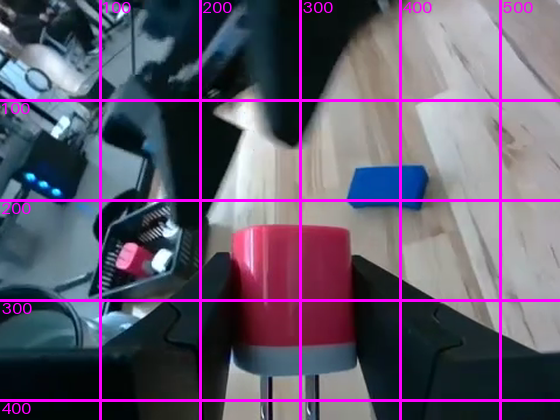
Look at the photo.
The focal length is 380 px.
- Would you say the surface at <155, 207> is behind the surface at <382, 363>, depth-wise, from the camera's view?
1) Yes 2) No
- 1) Yes
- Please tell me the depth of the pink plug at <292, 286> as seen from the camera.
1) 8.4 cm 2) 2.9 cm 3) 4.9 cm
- 1) 8.4 cm
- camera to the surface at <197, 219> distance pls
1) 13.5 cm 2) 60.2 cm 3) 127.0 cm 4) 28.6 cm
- 1) 13.5 cm
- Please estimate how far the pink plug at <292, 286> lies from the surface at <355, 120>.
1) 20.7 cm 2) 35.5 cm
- 2) 35.5 cm
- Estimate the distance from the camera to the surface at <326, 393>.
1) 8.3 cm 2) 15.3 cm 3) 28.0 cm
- 3) 28.0 cm
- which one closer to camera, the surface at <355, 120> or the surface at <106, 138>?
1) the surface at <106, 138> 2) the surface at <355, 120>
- 1) the surface at <106, 138>
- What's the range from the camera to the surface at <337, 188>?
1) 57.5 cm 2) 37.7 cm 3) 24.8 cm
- 2) 37.7 cm
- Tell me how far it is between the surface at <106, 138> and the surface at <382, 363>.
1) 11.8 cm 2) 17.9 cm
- 2) 17.9 cm
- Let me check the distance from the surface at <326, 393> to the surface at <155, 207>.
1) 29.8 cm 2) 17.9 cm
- 1) 29.8 cm
